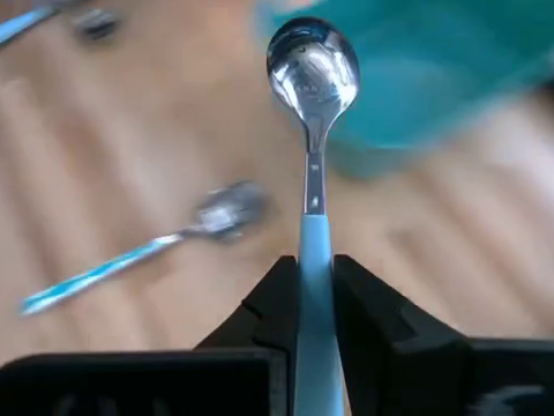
(1) Which is farther away in this picture, the surface at (374, 305) or the surface at (40, 296)?
Solution: The surface at (40, 296).
(2) Tell me the distance from the viewpoint to the surface at (456, 130).
Solution: 294 mm.
(3) What's the z-distance of the surface at (68, 21) from the camera?
Solution: 344 mm.
